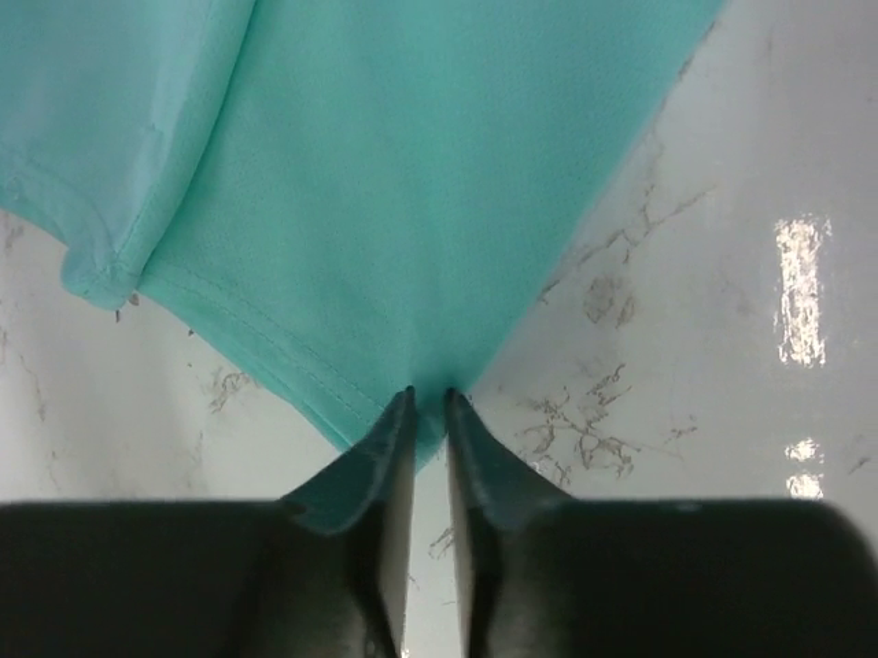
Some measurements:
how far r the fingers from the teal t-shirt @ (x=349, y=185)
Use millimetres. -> Right now, the teal t-shirt is 65 millimetres from the gripper tips.
